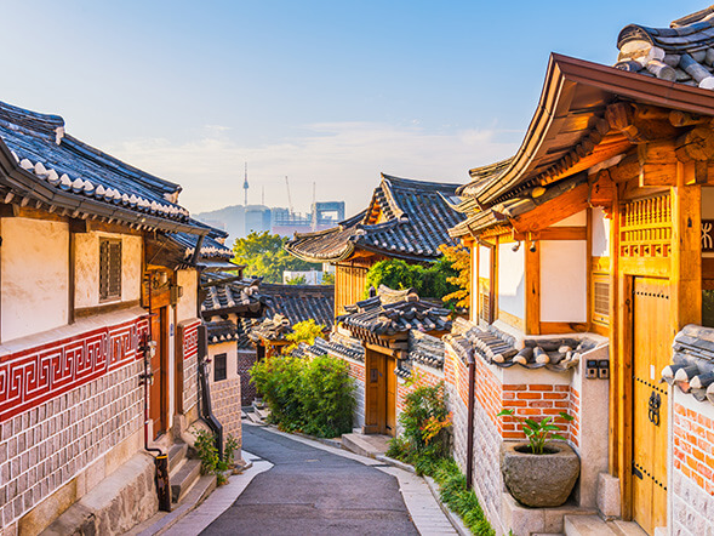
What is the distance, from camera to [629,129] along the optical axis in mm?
4729

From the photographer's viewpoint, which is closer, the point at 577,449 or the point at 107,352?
the point at 577,449

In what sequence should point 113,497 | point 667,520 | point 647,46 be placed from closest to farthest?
point 647,46
point 667,520
point 113,497

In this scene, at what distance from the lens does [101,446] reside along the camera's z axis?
800 centimetres

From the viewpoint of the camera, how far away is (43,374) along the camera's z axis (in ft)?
20.8

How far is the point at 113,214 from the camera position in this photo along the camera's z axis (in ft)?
21.3

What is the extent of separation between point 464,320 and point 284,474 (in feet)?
15.9

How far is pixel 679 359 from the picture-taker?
478 centimetres

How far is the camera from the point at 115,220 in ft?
22.5

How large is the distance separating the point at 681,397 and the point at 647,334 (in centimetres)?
117

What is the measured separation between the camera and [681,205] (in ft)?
16.8

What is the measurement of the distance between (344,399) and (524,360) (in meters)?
12.8

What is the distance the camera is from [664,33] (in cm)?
454

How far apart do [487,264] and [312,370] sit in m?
10.5

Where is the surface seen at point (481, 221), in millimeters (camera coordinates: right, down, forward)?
(1746, -654, 9528)

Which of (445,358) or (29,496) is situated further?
(445,358)

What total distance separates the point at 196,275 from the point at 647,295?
1033 cm

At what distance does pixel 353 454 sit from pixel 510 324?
9.74 m

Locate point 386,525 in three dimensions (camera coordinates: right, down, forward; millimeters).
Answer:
(414, 3683, 9677)

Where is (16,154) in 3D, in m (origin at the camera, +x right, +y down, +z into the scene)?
(-2.66, -0.89, 5.19)

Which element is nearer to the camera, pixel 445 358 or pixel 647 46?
pixel 647 46

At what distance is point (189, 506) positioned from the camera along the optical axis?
10299 mm

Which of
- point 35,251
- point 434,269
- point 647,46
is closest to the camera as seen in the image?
point 647,46
